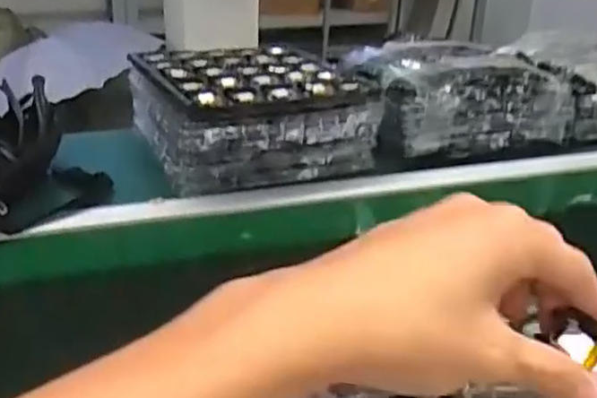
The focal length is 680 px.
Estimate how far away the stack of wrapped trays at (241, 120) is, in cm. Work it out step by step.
Endpoints: (133, 122), (383, 96)
Real size ≈ 34.4 cm
Size in the image = sqrt((383 - 133)^2 + (122 - 96)^2) = 251 px
Distance = focal length * real size / size in the image = 680 * 34.4 / 251 = 93.2 cm
